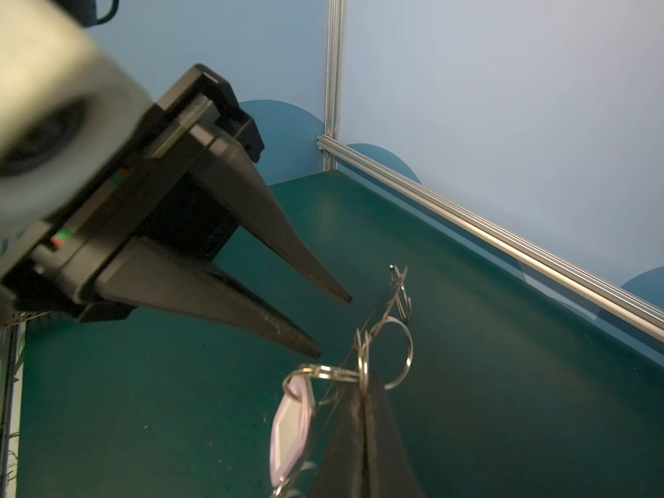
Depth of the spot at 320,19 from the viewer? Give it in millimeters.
I'd say 702 mm.
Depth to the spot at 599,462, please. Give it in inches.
About 12.2 in from the camera.
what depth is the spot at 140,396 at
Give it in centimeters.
The camera is 36.2 cm from the spot at 140,396.
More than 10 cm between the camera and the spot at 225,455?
yes
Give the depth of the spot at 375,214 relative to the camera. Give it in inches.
Its depth is about 28.0 in.
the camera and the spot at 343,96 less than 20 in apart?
no
